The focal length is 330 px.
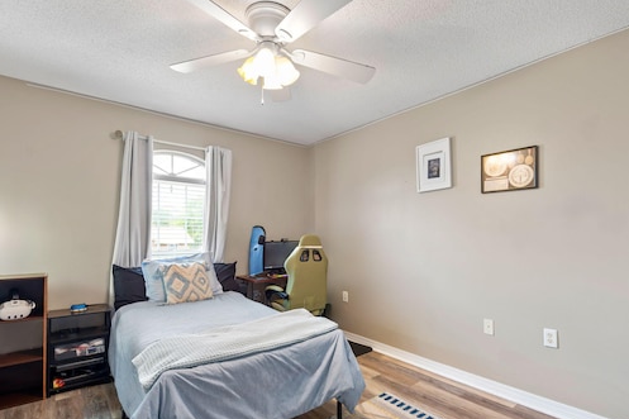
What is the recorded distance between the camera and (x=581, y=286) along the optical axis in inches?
83.5

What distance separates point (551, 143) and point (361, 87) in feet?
4.96

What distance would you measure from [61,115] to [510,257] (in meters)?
3.95

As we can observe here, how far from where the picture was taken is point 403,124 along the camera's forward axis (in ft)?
11.2

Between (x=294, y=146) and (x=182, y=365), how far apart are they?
137 inches

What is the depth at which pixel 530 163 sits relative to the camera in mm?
2402

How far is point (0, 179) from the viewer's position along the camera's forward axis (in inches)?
107

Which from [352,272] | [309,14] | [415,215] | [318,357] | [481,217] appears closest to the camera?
[309,14]

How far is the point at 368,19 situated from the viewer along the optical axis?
6.58 ft

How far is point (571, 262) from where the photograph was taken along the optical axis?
7.14 feet

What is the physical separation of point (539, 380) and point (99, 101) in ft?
14.3

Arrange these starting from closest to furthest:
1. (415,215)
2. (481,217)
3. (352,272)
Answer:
1. (481,217)
2. (415,215)
3. (352,272)

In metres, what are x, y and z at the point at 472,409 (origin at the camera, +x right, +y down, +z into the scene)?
(1.13, 1.43, 2.24)

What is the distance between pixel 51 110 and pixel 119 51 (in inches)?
44.6

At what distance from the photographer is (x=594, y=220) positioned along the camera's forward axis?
209 centimetres

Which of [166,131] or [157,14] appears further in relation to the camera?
[166,131]

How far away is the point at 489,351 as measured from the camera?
255 centimetres

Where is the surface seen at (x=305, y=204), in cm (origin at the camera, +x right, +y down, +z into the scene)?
(-11, -6, 463)

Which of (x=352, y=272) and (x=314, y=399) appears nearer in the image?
(x=314, y=399)

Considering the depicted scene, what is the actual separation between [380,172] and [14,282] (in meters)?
3.36

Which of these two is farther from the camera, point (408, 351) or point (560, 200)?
point (408, 351)

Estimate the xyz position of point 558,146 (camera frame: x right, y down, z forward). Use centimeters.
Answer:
(171, -44, 229)

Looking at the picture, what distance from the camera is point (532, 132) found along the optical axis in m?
2.43
